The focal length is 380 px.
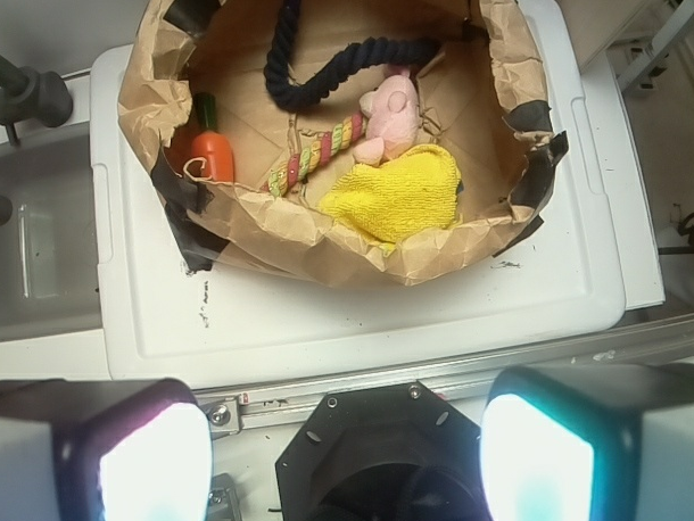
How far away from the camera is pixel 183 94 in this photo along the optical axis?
208 mm

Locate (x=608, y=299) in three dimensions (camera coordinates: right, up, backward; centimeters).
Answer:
(20.5, -3.1, -28.9)

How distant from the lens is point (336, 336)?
282 mm

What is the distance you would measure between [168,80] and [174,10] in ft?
0.14

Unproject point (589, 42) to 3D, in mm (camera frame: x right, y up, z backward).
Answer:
(191, 171, -282)

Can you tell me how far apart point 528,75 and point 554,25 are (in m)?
0.16

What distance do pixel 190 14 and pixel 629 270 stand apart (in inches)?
14.35

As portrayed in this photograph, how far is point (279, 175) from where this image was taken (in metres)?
0.28

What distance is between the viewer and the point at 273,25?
0.30 m

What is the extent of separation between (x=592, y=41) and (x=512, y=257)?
0.18 metres

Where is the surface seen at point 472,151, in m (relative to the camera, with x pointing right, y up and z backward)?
(0.101, 0.087, -0.303)

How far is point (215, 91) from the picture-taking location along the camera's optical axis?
0.30 meters

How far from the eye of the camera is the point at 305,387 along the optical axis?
278 millimetres

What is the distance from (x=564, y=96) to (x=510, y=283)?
16.1 cm

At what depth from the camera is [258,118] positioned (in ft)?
1.00

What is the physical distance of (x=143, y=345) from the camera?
0.28 m

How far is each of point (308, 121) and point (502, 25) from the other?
157 mm

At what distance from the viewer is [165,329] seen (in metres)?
0.28
